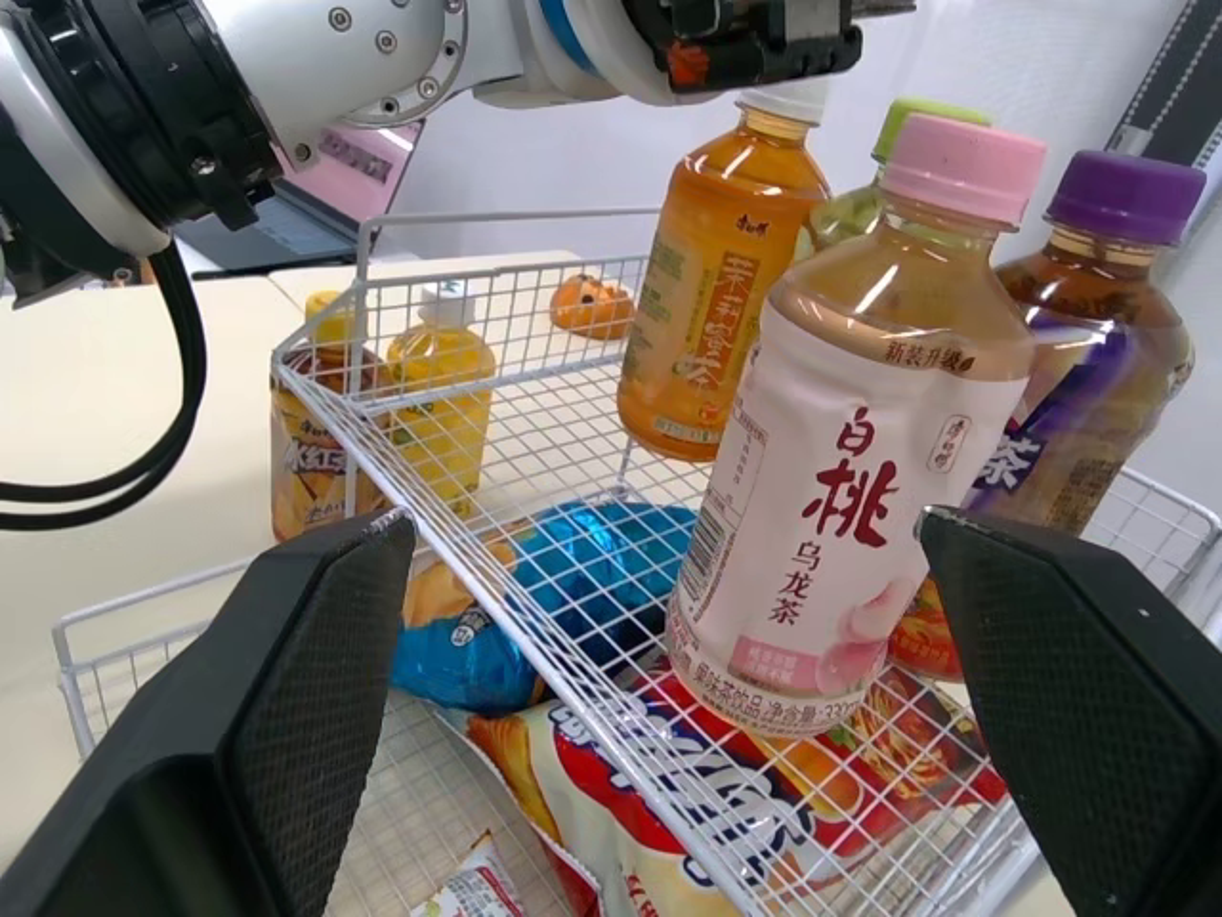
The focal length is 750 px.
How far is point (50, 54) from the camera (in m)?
0.18
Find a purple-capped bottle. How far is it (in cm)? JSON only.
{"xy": [1091, 363], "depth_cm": 19.9}
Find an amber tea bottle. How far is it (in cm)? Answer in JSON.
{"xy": [732, 287], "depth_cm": 28.7}
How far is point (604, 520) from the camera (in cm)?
35.7
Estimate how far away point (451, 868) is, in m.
0.30
